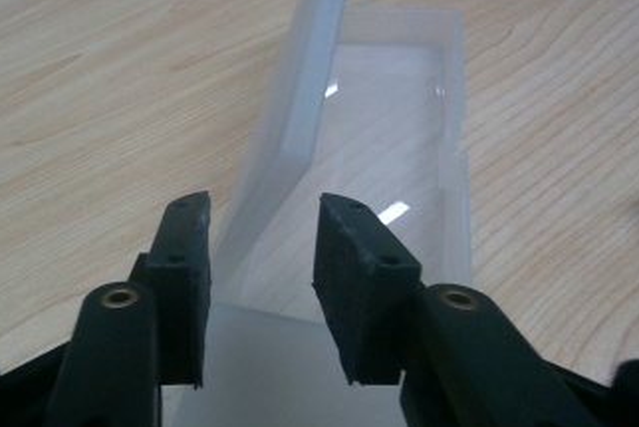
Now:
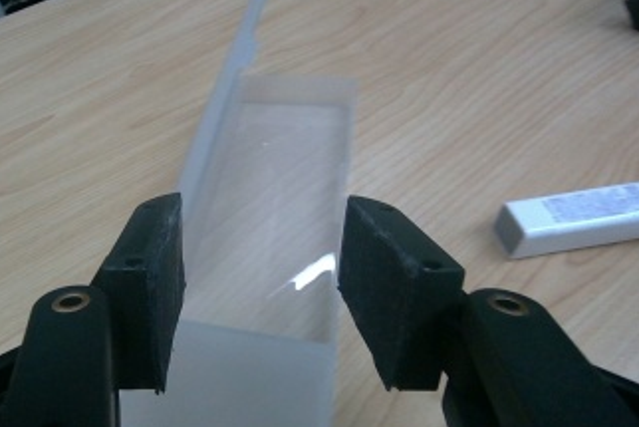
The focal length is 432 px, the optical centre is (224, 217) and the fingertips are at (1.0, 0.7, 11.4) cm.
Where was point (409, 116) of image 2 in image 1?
[525, 59]
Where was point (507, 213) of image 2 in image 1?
out of view
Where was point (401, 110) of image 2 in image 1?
[514, 52]
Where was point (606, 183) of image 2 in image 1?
out of view
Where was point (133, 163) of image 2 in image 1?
[177, 111]
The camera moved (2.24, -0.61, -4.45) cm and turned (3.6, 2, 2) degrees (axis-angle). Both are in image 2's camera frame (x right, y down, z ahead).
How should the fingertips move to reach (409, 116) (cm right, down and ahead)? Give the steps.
Same point in image 1: (525, 59)
Lens distortion: small
With the camera's turn undone = (525, 59) rotated by (-3.6, -2, -2) degrees = (492, 83)
Disparity in x = 492 - 409 = 83 px
Pixels from centre = 492 - 224 = 268 px
Depth = (focal length · move right - pixels from centre · move ahead) / disparity = (432 · 2.24 - 268 · (-4.45)) / 83 = (967.68 - (-1192.6)) / 83 = 2160.28 / 83 = 26.0 cm
Right of the camera = (x - centre x) · depth / focal length = (409 - 224) · 26.0 / 432 = 11.1 cm
Down from the camera = (y - centre y) · depth / focal length = (116 - 217) · 26.0 / 432 = -6.1 cm
From the fingertips = (right, down, depth) - fingertips = (11.1, -6.1, 26.0) - (1.0, 0.7, 11.4) = (10.1, -6.8, 14.6) cm
Between the fingers? no
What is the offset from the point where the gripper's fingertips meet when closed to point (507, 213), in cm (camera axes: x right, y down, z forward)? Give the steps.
Same point in image 1: out of view, so can't triangulate
Depth by eye ≈ 18.5 cm
Right of the camera = (x - centre x) · depth / focal length = (507 - 224) · 18.5 / 432 = 12.1 cm
Down from the camera = (y - centre y) · depth / focal length = (213 - 217) · 18.5 / 432 = -0.2 cm
From the fingertips = (right, down, depth) - fingertips = (12.1, -0.2, 18.5) - (1.0, 0.7, 11.4) = (11.1, -0.9, 7.1) cm
Between the fingers? no
